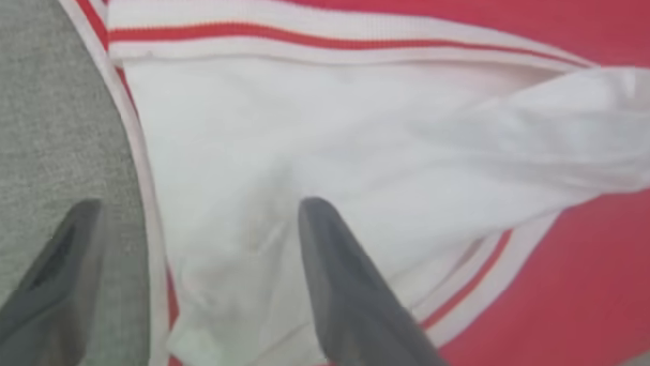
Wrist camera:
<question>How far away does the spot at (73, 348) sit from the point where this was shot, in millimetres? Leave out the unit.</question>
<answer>81</answer>
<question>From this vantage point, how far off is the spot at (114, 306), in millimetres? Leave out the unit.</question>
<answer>135</answer>
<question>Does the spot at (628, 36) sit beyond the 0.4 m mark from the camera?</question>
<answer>no</answer>
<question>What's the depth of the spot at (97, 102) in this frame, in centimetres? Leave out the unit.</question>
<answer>14.8</answer>
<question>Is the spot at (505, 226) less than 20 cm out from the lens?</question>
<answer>yes</answer>
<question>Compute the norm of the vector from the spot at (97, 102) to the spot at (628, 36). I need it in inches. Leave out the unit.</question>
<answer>7.3</answer>
